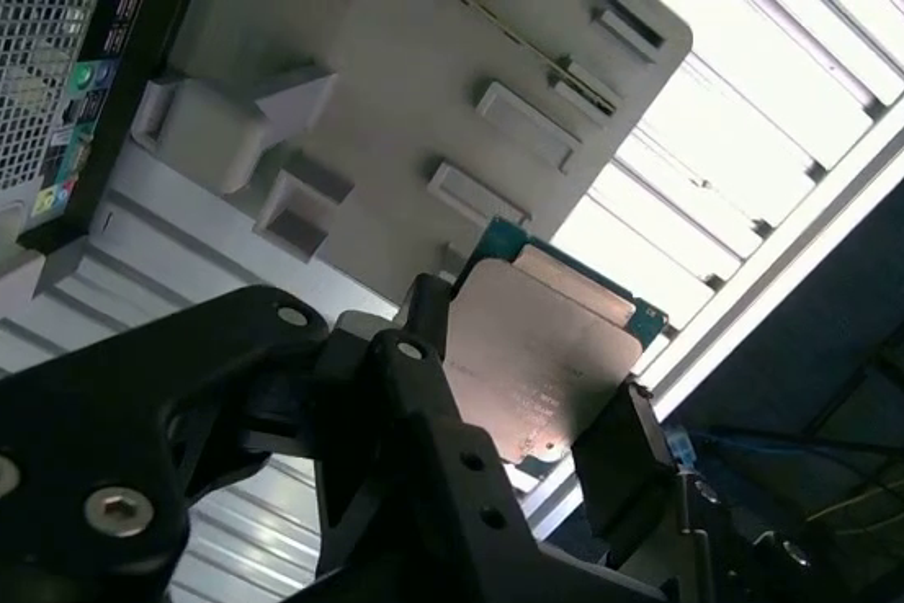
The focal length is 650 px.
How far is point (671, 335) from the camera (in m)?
0.410
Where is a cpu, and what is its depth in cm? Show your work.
Location: (538, 361)
Opposite edges: (449, 304), (607, 400)
Size in the image = √((607 − 449)² + (400 − 304)²) = 185 px
Real size ≈ 4.2 cm
Distance from the camera = focal length × real size / size in the image = 650 × 4.2 / 185 = 14.8 cm
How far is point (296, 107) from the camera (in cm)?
28.8
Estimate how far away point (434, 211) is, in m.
0.364
